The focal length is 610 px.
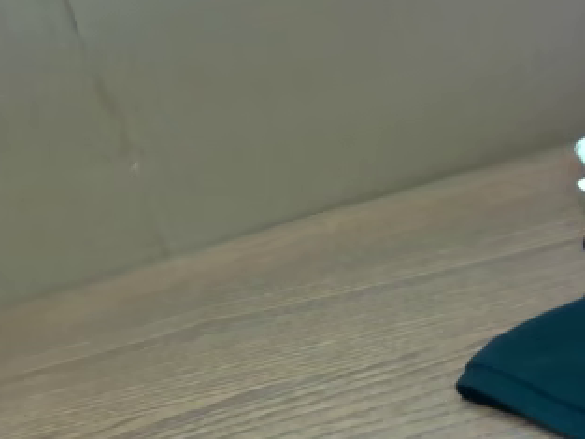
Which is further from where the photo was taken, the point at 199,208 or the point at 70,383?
the point at 199,208

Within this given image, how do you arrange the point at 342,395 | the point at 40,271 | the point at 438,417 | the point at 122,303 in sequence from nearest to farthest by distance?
the point at 438,417
the point at 342,395
the point at 122,303
the point at 40,271

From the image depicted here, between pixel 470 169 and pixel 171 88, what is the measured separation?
12.05 inches

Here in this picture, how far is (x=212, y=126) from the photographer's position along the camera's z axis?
1.929 ft

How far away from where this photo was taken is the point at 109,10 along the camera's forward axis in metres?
0.53

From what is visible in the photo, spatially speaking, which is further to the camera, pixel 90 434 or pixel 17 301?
pixel 17 301

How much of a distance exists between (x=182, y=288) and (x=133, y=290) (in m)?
0.06

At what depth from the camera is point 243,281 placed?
0.56 meters

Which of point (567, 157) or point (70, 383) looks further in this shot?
point (567, 157)

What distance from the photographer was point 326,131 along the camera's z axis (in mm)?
607

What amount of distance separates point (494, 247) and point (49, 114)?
41.1 cm

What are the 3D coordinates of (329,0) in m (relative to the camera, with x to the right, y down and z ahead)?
(0.030, -0.191, 0.555)

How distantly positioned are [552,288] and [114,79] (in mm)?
400

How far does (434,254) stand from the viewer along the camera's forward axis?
0.51 meters

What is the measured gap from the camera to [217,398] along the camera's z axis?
0.41 m

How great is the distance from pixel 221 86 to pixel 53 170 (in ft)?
0.62

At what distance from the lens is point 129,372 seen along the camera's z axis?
462mm

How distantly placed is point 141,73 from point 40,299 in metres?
0.27

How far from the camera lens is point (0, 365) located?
52.7 centimetres

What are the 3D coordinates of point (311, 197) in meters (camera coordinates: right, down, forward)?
(0.017, -0.022, 0.634)

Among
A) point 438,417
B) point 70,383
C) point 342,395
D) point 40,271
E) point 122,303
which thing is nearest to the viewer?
point 438,417

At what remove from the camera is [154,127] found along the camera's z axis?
581 millimetres

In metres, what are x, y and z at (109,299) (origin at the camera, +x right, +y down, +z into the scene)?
(-0.184, 0.081, 0.589)
